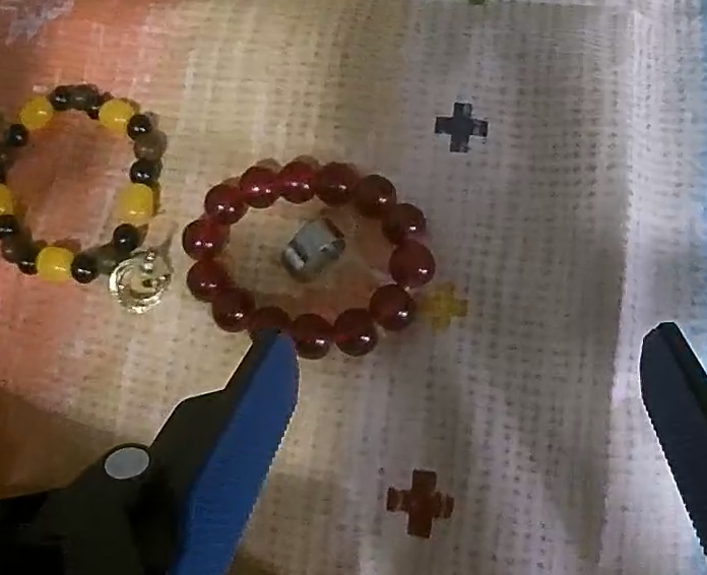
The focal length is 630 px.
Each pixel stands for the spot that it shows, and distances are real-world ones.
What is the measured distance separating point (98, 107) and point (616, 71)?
0.188 metres

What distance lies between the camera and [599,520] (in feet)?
0.515

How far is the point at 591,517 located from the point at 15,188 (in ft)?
0.743

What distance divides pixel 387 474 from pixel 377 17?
0.150 metres

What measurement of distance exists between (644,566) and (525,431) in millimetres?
54

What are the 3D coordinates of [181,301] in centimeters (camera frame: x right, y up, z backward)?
(-5.6, -0.6, -19.7)

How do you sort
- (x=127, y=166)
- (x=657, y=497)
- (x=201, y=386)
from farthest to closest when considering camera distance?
(x=127, y=166) → (x=201, y=386) → (x=657, y=497)

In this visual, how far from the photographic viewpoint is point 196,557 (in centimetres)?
7.7

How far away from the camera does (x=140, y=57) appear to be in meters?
0.219

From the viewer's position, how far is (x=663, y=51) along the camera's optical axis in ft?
0.594

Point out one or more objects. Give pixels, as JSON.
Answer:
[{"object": "red bead bracelet", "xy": [205, 239]}, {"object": "small silver ring", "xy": [312, 250]}]

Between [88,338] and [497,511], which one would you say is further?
[88,338]

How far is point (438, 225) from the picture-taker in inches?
7.33

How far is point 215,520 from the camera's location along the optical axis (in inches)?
3.38

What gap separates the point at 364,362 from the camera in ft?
0.600

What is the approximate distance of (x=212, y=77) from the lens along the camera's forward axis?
212 mm

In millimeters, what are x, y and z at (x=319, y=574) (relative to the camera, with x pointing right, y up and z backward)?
(-13, -86, -173)

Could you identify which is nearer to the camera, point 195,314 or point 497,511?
point 497,511
